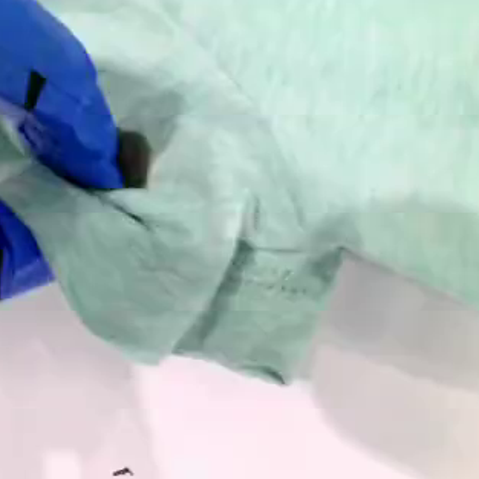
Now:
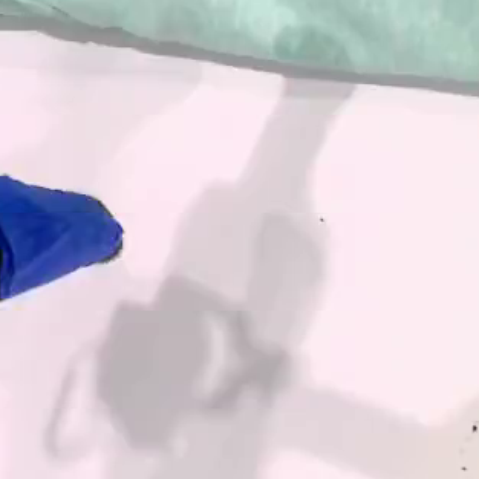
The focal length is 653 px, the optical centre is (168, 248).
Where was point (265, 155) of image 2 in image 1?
out of view
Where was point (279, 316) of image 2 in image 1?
out of view
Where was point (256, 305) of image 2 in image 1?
out of view
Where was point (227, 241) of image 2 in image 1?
out of view
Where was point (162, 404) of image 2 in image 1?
out of view
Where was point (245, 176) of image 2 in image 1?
out of view
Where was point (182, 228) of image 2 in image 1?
out of view
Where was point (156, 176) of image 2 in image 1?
out of view
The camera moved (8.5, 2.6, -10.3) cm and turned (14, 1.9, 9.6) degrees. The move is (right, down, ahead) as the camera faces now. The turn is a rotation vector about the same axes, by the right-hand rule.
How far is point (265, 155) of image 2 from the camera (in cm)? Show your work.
Same point in image 1: out of view, so can't triangulate
Depth by eye ~ 16.6 cm
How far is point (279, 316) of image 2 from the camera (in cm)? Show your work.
Same point in image 1: out of view, so can't triangulate
Depth by eye ~ 16.0 cm
